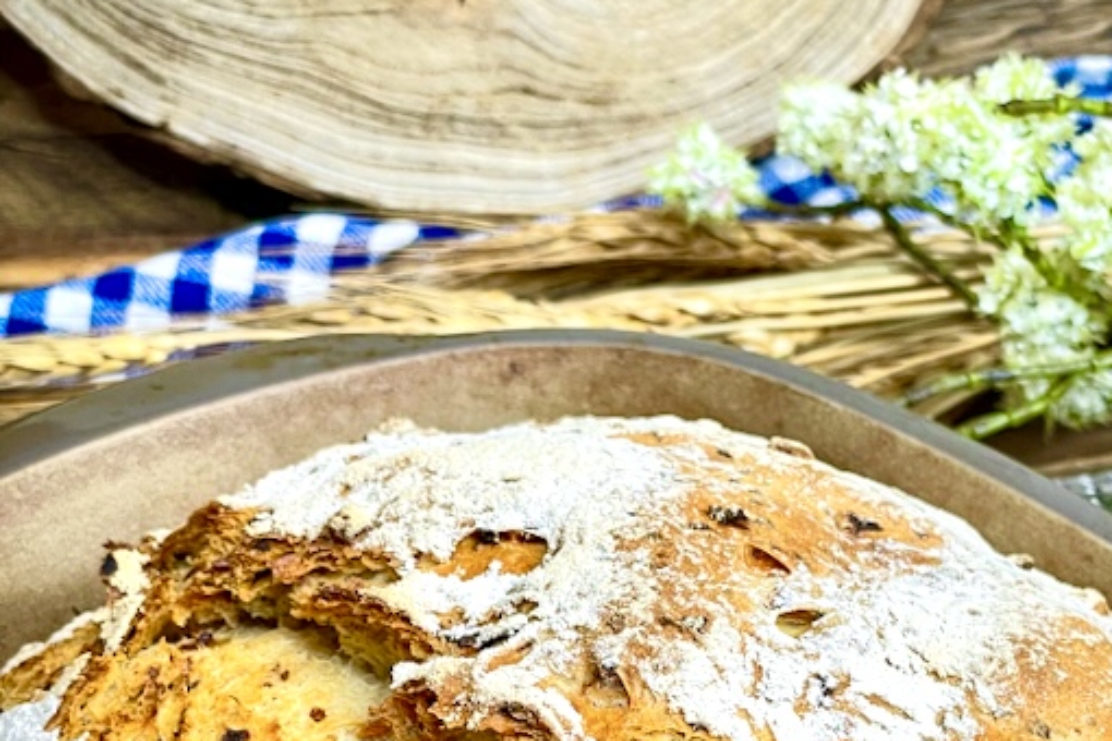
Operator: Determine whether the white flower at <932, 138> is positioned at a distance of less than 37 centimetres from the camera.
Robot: No
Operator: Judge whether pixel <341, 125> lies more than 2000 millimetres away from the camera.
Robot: No
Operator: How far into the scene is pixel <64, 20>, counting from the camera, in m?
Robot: About 0.853 metres
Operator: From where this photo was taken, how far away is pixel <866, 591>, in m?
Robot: About 0.597 metres
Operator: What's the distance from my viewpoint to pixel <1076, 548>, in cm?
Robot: About 65.4 centimetres
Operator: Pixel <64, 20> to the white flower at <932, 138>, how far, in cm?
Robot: About 28.2 centimetres
